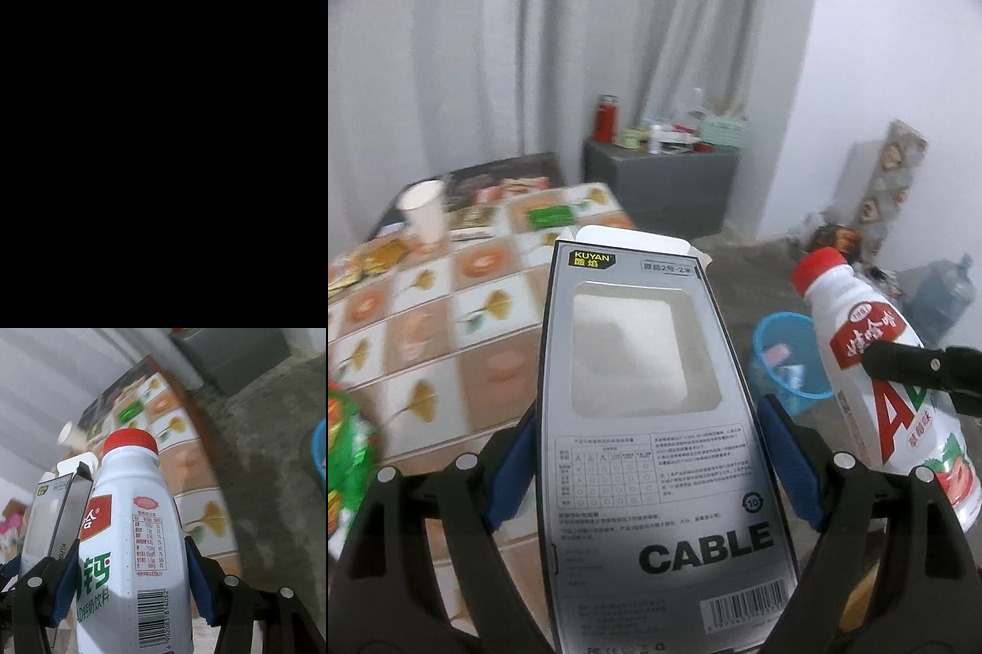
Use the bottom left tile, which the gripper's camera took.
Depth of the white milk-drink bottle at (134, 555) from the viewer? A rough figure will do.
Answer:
8 cm.
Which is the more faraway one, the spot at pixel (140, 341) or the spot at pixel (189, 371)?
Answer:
The spot at pixel (189, 371).
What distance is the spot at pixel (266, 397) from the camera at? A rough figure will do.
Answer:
83 cm.
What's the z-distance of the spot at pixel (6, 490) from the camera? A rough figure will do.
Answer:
117 cm.
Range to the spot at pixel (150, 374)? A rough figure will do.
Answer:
69 cm.
